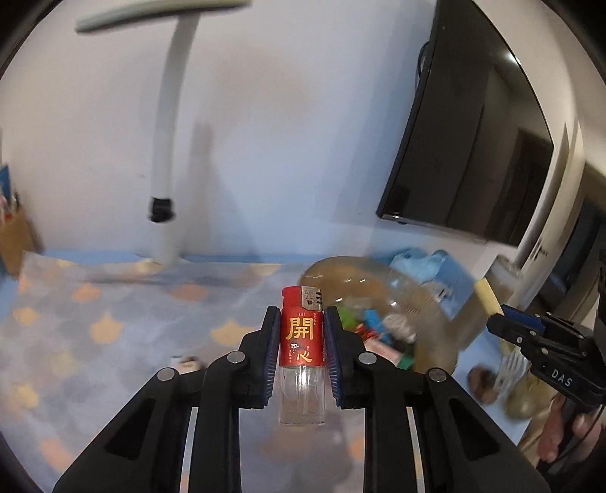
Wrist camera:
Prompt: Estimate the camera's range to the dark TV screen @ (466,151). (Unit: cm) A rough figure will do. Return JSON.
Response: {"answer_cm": 34}

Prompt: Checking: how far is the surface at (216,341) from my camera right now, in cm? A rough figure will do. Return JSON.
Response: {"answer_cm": 28}

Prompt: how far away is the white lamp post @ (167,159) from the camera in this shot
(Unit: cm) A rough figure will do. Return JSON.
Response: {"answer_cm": 24}

